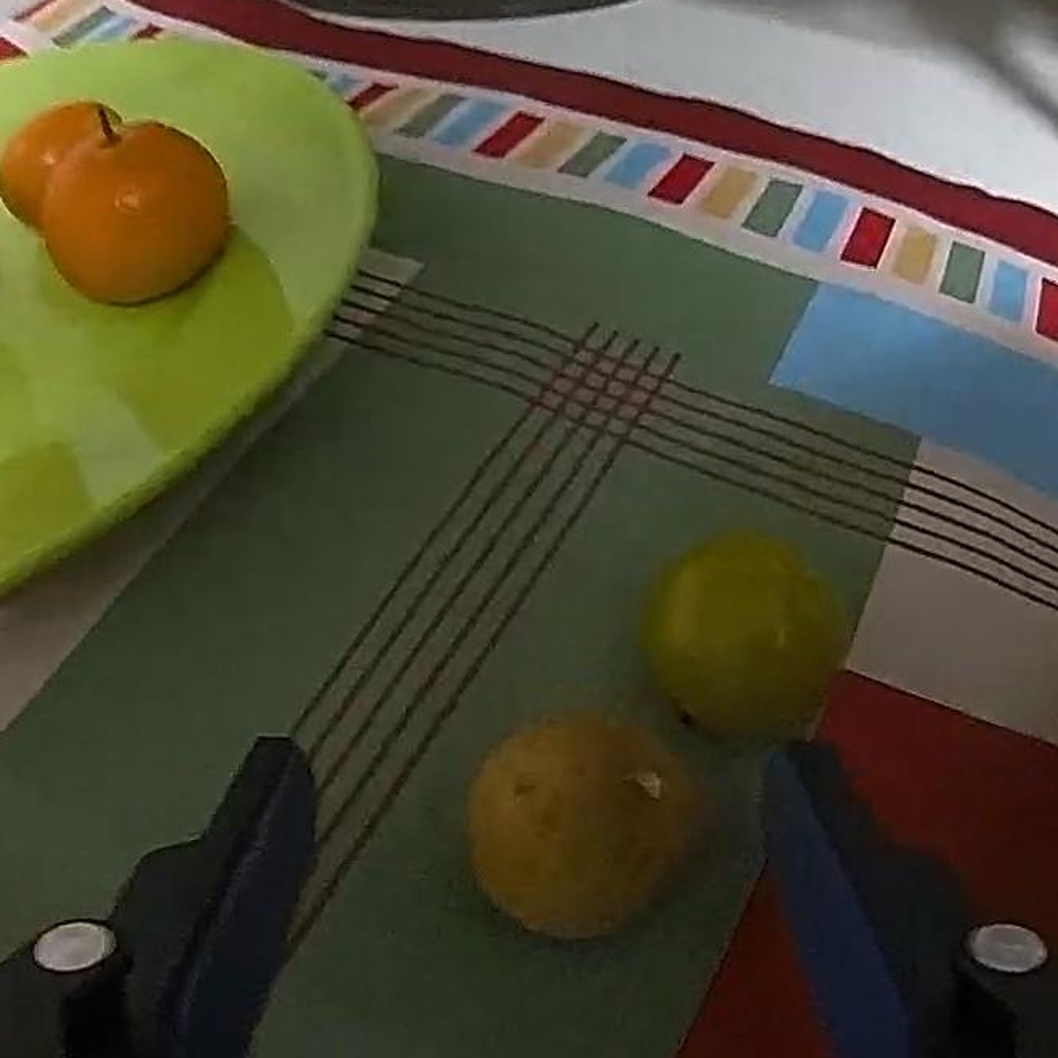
Taking the yellowish fruit at x=577, y=823 as the reference point, is the green plate at x=164, y=441 to the right or to the left in the picture?
a. left b. right
Answer: a.
The yellow-green fruit at x=746, y=632 is the target. Which way does the green plate at x=164, y=441 have to move in the image to reach it, right or left?
a. right b. left
Answer: a.
The yellow-green fruit at x=746, y=632 won't move. To reach it, does the green plate at x=164, y=441 go up or down in the image?
a. down b. up
Answer: a.
Image-space vertical direction needed to move the yellowish fruit at x=577, y=823 onto the yellow-green fruit at x=746, y=632: up or down?
a. down b. up
Answer: b.
Suppose the fingers open to 1 centimeter. Is the yellowish fruit at x=577, y=823 narrow enough to slip between them?
a. No b. Yes
Answer: a.
